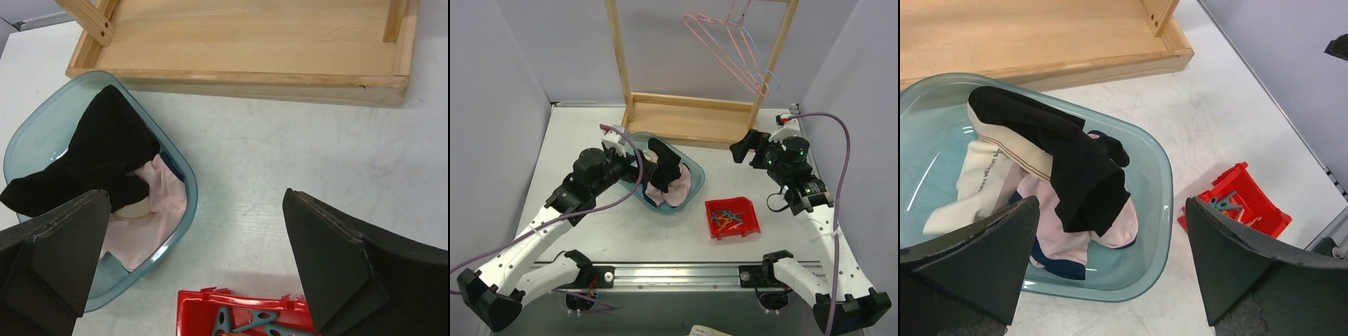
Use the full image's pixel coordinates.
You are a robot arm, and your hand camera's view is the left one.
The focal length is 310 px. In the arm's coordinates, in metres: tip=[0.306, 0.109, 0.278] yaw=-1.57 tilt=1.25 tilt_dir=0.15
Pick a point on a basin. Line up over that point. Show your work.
Basin: at (176, 239)
Spot straight below the gripper: (279, 238)
Gap right in the picture ≈ -0.109 m
Gap up in the picture ≈ -0.003 m
Picture right, in the arm's axes = (cos(yaw), sin(yaw)) = (cos(-1.57), sin(-1.57)) = (0.001, -1.000)
Picture up, in the arm's axes = (-sin(yaw), cos(yaw)) = (1.000, 0.001)
Move = gap right × picture right + gap up × picture up = -0.109 × (0.001, -1.000) + (-0.003) × (1.000, 0.001) = (-0.003, 0.109) m
Goal = tip + move = (0.306, 0.109) + (-0.003, 0.109) = (0.303, 0.218) m
Length of the move = √((-0.003)² + 0.109²) = 0.109 m
Lined up before moving (within 0.02 m)? 0.109 ≥ 0.02, so no
